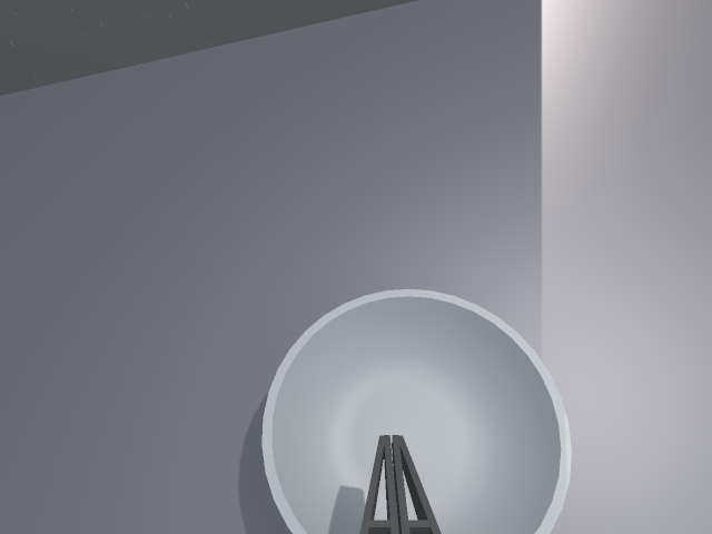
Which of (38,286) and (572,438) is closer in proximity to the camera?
(572,438)

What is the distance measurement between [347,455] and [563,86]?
22.4cm

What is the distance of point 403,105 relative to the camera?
268 millimetres

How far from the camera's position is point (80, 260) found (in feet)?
0.73

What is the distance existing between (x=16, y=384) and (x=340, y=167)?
6.47 inches

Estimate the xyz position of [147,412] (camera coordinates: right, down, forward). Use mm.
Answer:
(-77, 53, 183)

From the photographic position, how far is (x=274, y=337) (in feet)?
0.65

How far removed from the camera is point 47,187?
246 mm

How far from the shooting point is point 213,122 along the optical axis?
0.27 metres

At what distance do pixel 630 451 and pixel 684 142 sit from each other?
160mm

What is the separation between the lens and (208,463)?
0.17 m

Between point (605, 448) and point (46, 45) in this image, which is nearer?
point (605, 448)

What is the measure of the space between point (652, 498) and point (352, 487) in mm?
97

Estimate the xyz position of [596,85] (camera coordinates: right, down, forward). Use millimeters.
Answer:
(131, -99, 270)

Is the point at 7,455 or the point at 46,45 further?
the point at 46,45

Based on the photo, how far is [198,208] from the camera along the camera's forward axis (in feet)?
0.77

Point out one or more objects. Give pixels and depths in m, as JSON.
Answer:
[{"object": "bowl", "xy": [425, 393], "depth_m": 0.178}]

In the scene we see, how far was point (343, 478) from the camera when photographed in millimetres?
163
